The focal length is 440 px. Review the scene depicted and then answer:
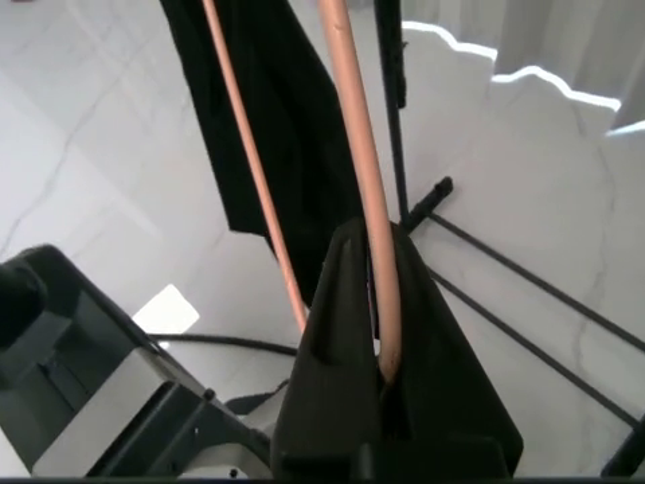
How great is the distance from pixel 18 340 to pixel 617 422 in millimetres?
1088

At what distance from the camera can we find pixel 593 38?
118.1 cm

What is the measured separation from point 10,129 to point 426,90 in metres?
1.697

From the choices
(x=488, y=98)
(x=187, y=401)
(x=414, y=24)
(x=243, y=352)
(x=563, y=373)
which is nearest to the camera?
(x=187, y=401)

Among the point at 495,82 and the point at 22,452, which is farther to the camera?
the point at 495,82

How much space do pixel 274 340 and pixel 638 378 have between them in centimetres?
85.0

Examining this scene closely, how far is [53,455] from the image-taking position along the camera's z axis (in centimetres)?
39.1

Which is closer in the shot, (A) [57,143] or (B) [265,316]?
(B) [265,316]

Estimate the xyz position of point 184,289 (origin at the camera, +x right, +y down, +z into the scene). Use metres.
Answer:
(-0.400, 0.139, 1.267)

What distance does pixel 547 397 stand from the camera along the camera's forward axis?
0.964 metres

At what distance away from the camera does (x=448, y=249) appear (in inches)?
46.70

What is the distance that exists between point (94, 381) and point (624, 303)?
3.686ft

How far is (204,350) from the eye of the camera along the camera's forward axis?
1.167 meters

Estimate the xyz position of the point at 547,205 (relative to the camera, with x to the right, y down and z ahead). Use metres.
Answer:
(0.624, -0.103, 1.188)

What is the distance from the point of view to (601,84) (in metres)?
1.253

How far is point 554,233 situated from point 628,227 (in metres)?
0.181

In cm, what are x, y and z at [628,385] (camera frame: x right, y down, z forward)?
(67.6, 31.7, 93.6)

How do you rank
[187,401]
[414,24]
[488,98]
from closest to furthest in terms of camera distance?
[187,401], [488,98], [414,24]

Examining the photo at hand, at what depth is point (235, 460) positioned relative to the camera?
14.40 inches

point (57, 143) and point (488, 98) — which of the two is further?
point (57, 143)

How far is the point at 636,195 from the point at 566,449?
694 mm

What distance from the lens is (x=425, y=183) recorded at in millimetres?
1311

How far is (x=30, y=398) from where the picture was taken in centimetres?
42.3
